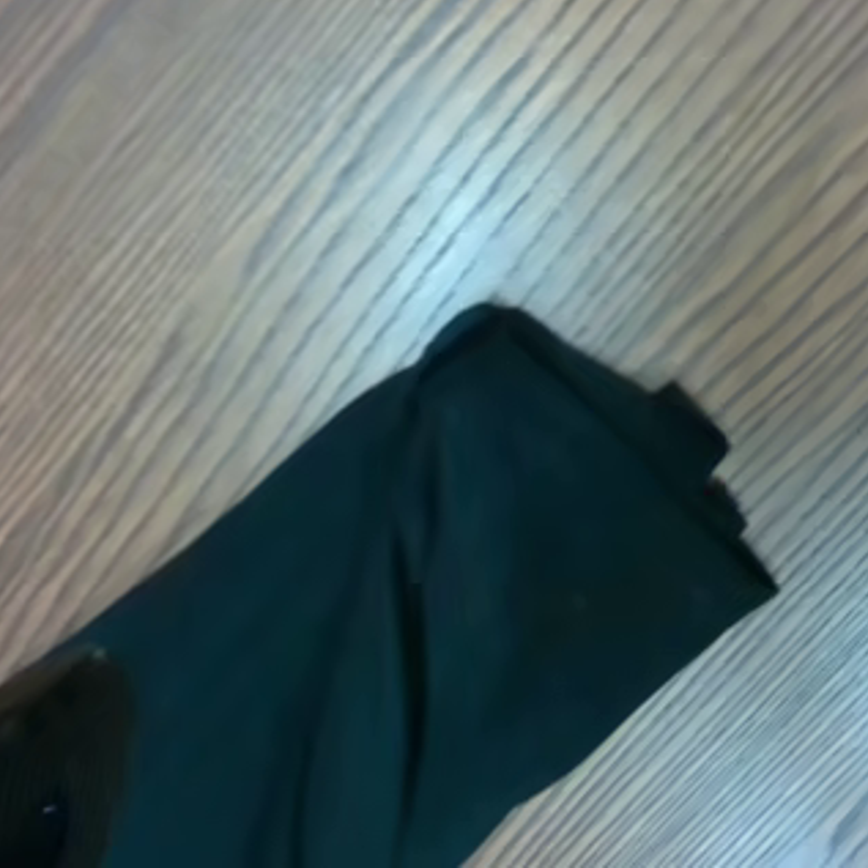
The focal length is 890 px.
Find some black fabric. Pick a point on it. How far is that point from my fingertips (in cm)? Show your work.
Where the fingertips would meet: at (540, 697), depth ≈ 9.5 cm
Black fabric: at (406, 633), depth ≈ 29.9 cm
Ahead = object depth - fingertip depth = 29.9 - 9.5 = 20.4 cm
Right of the fingertips ≈ -4.6 cm
Down from the fingertips ≈ 5.4 cm
Straight-line distance = √(ahead² + right² + down²) = √(20.4² + (-4.6)² + 5.4²) = 21.6 cm
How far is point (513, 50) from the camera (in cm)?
28.6
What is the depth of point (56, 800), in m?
0.08
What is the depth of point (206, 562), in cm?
30.9
